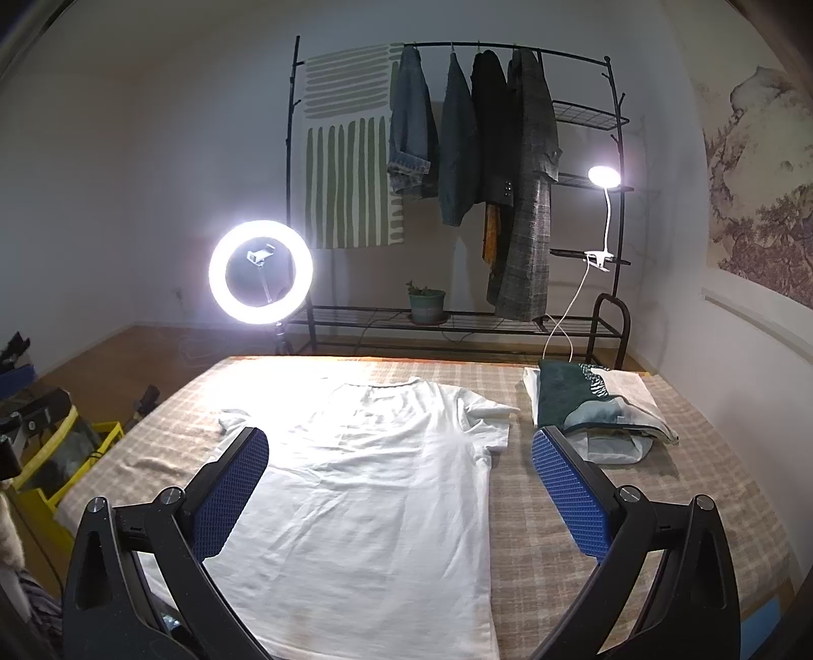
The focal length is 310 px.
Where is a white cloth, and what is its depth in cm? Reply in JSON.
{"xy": [356, 549], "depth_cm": 27.6}
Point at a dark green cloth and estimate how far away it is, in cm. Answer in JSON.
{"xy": [563, 384], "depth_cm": 49.8}
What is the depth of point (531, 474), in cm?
36.9
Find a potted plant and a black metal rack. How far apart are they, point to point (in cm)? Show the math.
Potted plant: at (425, 301), depth ≈ 121.8 cm
Black metal rack: at (379, 317), depth ≈ 136.3 cm
Difference in the image plane ≈ 19.4 cm
Depth difference = 136.3 - 121.8 = 14.5 cm
Distance = sqrt(difference in the image plane^2 + depth difference^2) = sqrt(19.4^2 + 14.5^2) = 24.2 cm
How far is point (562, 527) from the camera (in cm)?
27.8
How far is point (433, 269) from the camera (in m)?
1.590
